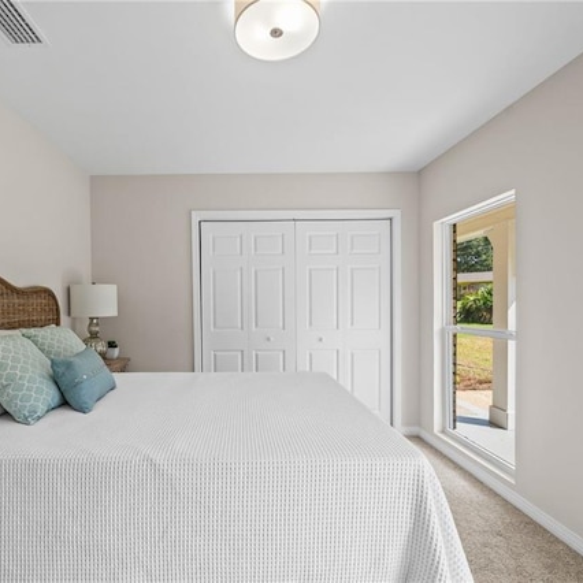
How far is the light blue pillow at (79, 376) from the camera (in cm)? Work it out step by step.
Edge pixels: (60, 358), (88, 413)
True span ≈ 28.7 cm
Span in pixels = √((88 - 60)² + (413 - 358)²) = 62 px
Focal length ≈ 370 px
Depth = focal length · true span / span in pixels = 370 · 28.7 / 62 = 171.3 cm
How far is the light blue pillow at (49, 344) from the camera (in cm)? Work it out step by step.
Edge pixels: (20, 330), (86, 347)
True span ≈ 38.1 cm
Span in pixels = √((86 - 20)² + (347 - 330)²) = 68 px
Depth = focal length · true span / span in pixels = 370 · 38.1 / 68 = 207.3 cm
